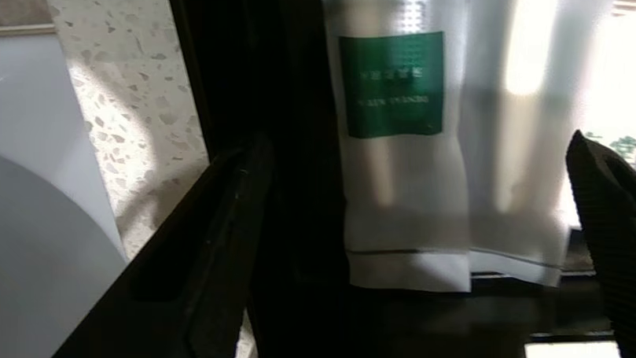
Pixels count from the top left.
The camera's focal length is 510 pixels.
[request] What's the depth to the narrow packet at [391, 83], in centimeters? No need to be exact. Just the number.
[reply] 14
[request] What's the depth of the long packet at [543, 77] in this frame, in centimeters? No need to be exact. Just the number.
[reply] 14
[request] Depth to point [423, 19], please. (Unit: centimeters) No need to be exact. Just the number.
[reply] 13
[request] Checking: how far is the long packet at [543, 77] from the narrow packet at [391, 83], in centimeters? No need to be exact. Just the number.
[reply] 4
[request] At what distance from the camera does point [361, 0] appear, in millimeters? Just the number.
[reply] 133
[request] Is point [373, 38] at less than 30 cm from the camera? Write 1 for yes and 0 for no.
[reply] 1
